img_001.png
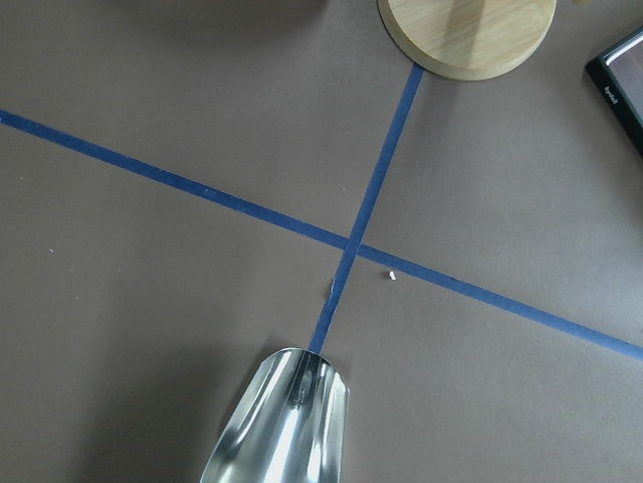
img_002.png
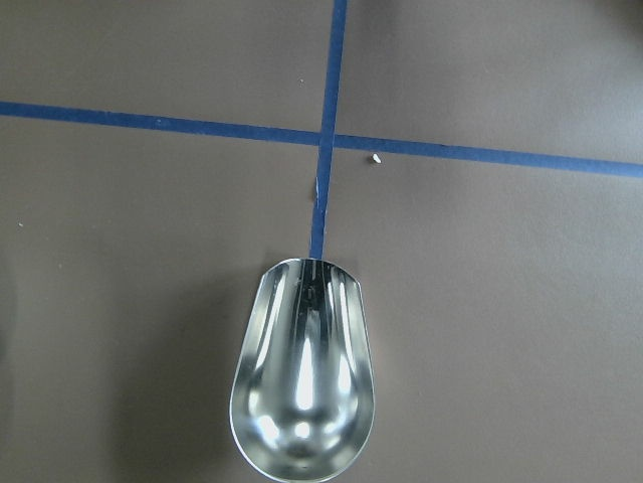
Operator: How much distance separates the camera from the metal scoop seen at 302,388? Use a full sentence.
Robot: The metal scoop seen at 302,388 has a depth from the camera of 12.4 inches.
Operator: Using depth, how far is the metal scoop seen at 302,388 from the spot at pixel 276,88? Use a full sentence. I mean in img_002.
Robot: Between the metal scoop seen at 302,388 and the spot at pixel 276,88, the distance is 8.4 inches.
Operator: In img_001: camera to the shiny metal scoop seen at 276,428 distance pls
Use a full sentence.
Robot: The camera is separated from the shiny metal scoop seen at 276,428 by 13.2 inches.
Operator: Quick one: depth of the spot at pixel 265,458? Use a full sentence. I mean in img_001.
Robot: The picture puts the spot at pixel 265,458 at a depth of 13.0 inches.
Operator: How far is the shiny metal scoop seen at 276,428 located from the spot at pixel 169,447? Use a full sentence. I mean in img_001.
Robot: The shiny metal scoop seen at 276,428 and the spot at pixel 169,447 are 3.5 inches apart.
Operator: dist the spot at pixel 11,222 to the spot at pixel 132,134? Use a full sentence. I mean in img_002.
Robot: The distance of the spot at pixel 11,222 from the spot at pixel 132,134 is about 4.2 inches.
